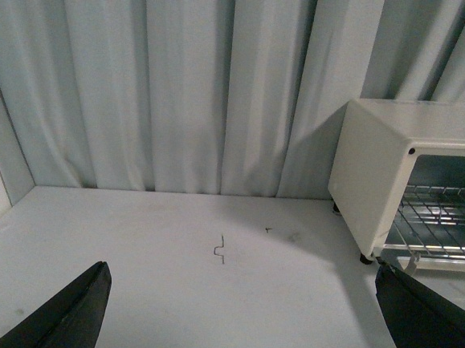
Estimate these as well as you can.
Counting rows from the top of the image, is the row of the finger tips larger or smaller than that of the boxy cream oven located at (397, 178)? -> larger
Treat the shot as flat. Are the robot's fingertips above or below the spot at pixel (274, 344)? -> above
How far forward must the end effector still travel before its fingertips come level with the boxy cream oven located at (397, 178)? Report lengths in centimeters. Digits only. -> 26.5
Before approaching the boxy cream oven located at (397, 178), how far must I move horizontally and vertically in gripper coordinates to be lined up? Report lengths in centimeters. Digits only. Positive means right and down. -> 22.0, 10.2
